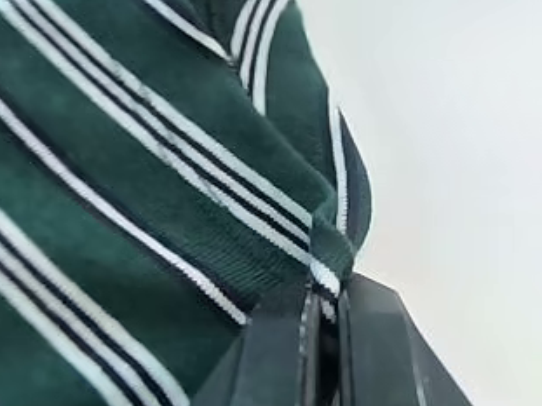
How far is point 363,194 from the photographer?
0.354 ft

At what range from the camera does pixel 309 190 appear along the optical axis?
9.4cm

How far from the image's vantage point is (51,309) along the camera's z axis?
0.085 metres

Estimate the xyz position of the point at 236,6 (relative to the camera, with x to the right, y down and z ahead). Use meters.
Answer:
(-0.007, -0.039, 0.114)

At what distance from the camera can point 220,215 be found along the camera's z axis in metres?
0.093

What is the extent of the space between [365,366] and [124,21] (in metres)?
0.083

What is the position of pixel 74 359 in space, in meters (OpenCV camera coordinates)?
(-0.030, 0.024, 0.082)

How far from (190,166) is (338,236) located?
30 millimetres

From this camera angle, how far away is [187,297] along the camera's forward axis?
0.290 ft

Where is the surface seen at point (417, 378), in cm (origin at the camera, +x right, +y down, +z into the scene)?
(1.7, 2.0, 5.8)

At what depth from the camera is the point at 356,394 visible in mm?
57

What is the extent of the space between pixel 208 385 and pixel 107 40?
0.074 meters

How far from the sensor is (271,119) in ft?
0.335

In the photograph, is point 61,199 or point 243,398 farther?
point 61,199

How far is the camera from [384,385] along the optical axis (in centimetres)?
5.7

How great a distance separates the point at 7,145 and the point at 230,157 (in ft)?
0.128

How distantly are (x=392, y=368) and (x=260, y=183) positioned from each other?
4.5cm

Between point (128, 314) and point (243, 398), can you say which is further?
point (128, 314)

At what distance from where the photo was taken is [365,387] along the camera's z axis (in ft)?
0.188
